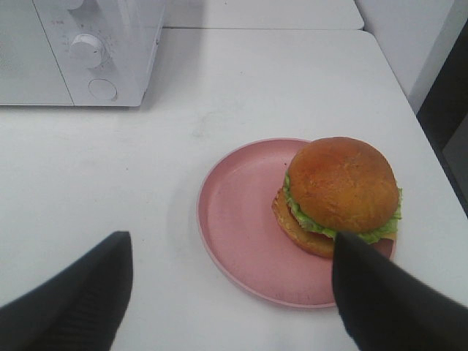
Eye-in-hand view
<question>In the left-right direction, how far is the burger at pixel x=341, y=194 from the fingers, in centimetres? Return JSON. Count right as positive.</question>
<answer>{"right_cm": 9.5}</answer>
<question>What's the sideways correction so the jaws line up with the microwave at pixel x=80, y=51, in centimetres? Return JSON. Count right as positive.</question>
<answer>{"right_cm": -17.3}</answer>
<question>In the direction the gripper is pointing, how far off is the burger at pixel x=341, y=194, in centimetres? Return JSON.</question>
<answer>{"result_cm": 17.9}</answer>
